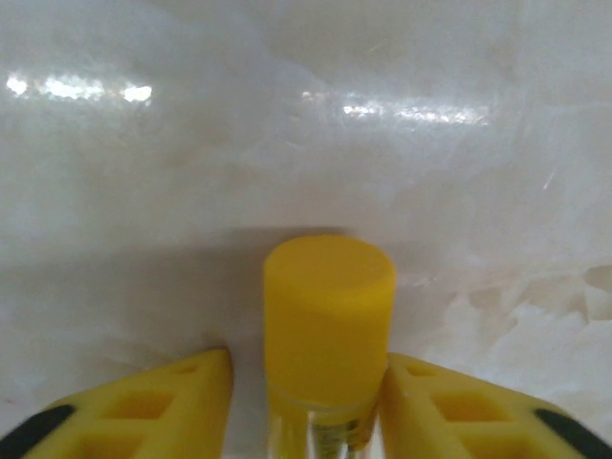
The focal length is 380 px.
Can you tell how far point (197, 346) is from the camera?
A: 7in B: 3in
B
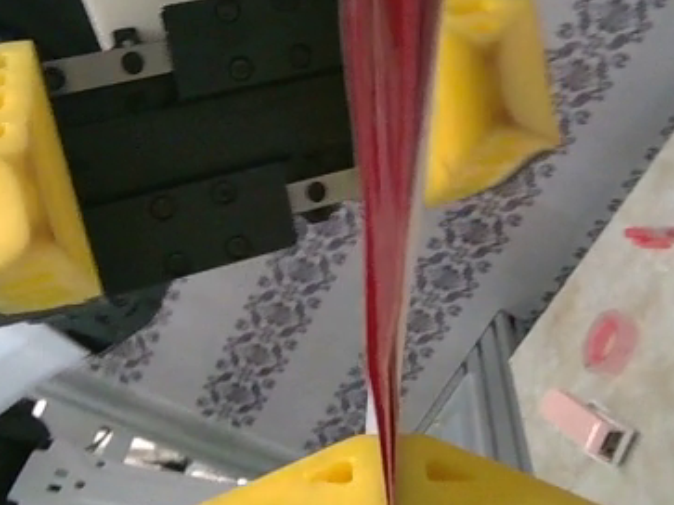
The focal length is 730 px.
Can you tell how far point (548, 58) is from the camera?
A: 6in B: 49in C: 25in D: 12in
C
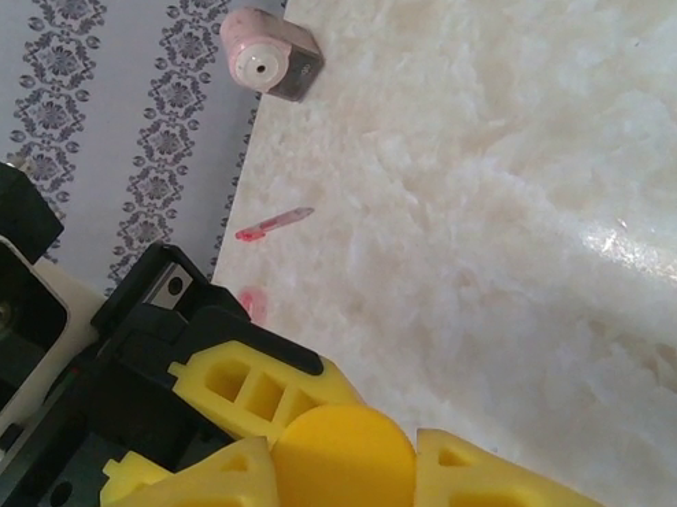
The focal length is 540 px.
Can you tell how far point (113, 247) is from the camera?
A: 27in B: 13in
A
